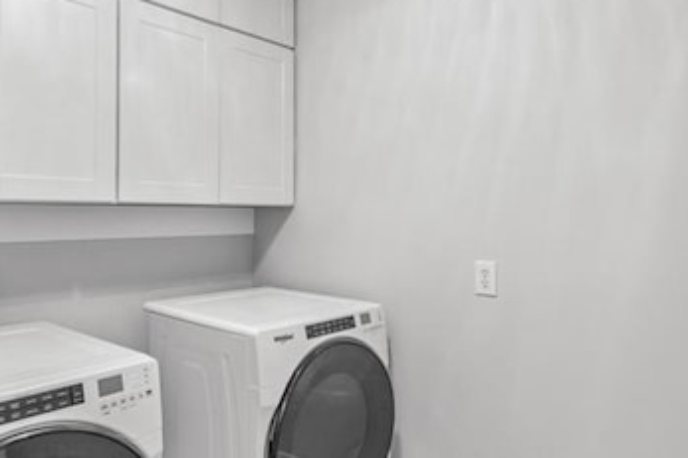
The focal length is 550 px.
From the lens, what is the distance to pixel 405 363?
215cm

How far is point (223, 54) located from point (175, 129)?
15.2 inches

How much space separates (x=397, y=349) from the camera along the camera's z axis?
217 centimetres

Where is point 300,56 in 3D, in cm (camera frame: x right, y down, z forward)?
(-20, -78, 247)

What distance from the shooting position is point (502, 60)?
6.18ft

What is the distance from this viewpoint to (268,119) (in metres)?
2.36

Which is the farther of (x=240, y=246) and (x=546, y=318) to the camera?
(x=240, y=246)

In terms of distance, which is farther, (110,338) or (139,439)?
(110,338)

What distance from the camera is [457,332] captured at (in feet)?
6.62

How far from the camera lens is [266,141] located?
7.73 ft

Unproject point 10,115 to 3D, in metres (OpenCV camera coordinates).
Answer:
(-0.97, -0.33, 1.55)

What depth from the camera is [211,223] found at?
8.07 ft

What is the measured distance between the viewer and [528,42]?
1.83 metres

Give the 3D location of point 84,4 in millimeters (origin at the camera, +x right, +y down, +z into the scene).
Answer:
(-825, -710, 1700)

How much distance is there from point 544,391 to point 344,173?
3.64 feet

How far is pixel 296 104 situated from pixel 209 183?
2.03 ft

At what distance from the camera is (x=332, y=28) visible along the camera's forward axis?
234 centimetres

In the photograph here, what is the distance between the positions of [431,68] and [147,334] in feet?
4.79

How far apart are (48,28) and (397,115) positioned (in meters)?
1.23

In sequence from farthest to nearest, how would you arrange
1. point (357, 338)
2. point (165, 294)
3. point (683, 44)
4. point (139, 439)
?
point (165, 294), point (357, 338), point (683, 44), point (139, 439)

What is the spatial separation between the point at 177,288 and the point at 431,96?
51.1 inches

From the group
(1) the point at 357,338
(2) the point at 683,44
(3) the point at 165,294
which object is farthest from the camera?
(3) the point at 165,294

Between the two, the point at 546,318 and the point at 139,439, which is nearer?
the point at 139,439
